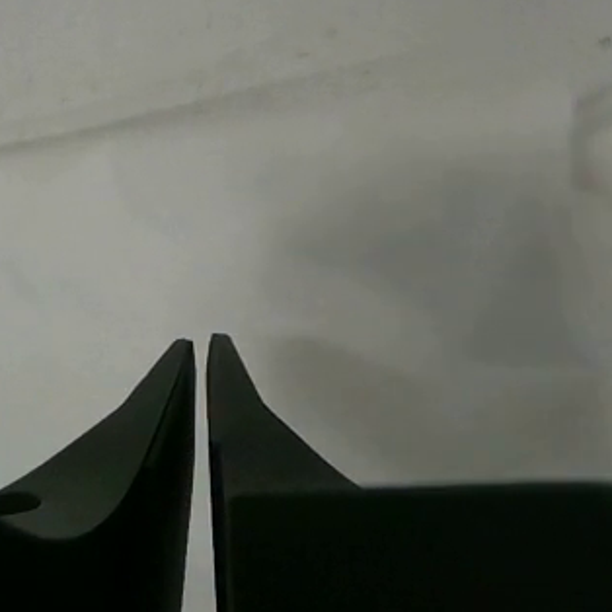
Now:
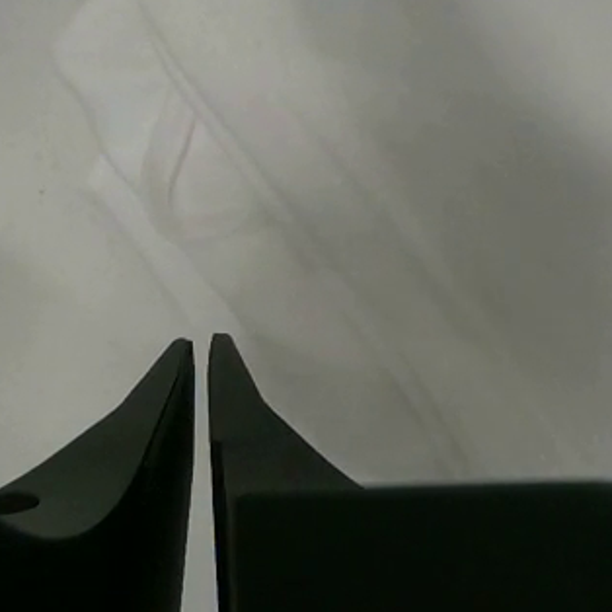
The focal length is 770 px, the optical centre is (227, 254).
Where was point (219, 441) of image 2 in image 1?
on the gripper
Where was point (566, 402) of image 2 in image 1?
hidden
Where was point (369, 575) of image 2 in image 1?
on the gripper
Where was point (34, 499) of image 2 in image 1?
on the gripper
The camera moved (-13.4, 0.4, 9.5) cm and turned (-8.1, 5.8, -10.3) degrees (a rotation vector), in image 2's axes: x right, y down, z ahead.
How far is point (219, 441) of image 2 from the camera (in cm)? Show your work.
Same point in image 1: it moves with the camera, so can't triangulate
Estimated depth ≈ 9.3 cm
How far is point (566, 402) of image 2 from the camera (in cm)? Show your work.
Same point in image 1: hidden, so can't triangulate
Estimated depth ≈ 15.0 cm
